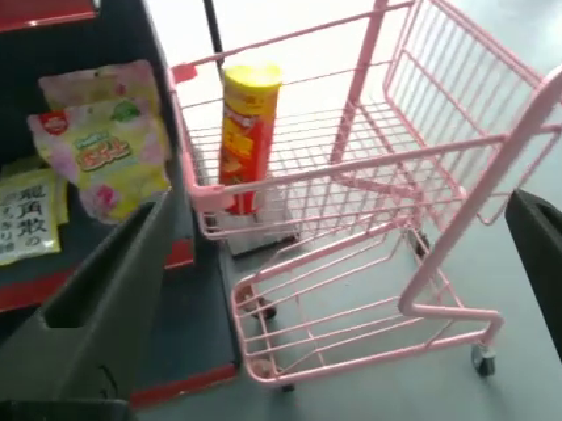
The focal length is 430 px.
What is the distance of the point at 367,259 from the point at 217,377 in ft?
1.80

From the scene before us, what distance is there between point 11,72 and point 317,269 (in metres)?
0.84

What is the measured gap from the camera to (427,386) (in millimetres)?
1043

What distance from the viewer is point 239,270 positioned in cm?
129.0

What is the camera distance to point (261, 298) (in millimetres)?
1121

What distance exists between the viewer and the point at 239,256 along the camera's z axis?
1.32 metres

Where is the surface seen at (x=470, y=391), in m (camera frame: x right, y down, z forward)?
(0.468, 0.448, 1.028)

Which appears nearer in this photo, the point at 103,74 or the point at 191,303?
the point at 103,74

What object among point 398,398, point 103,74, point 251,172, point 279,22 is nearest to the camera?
point 251,172

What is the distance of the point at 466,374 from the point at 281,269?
0.54m

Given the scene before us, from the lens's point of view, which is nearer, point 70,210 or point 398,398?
point 70,210

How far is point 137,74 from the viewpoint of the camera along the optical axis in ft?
2.39

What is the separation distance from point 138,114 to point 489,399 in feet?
3.30

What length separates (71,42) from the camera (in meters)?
0.74

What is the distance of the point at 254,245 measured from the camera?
1328mm

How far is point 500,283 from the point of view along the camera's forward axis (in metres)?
1.21

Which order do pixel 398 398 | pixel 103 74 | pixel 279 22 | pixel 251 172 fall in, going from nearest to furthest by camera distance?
pixel 251 172
pixel 103 74
pixel 398 398
pixel 279 22

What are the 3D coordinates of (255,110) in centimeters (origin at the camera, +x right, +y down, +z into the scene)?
(-2.8, -11.1, 48.5)

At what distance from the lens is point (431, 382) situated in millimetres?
1050

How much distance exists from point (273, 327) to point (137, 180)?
609 millimetres

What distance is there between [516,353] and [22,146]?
1.23 m

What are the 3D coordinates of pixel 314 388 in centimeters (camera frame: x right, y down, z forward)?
(8.3, 44.0, 104.8)

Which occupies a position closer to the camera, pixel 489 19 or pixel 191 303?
pixel 191 303
